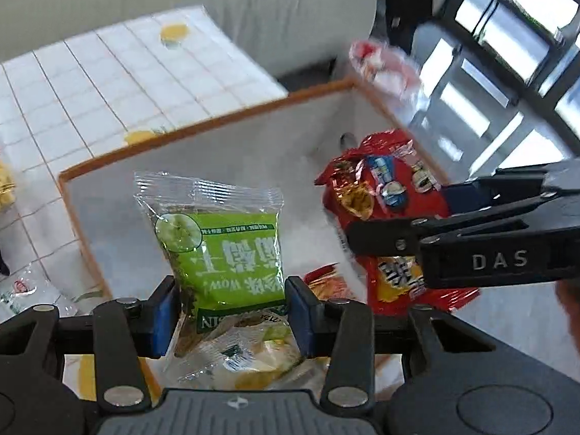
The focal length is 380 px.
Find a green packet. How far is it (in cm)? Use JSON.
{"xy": [216, 232], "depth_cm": 13.9}
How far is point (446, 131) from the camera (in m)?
1.619
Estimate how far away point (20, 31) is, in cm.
49.0
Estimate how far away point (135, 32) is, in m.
0.525
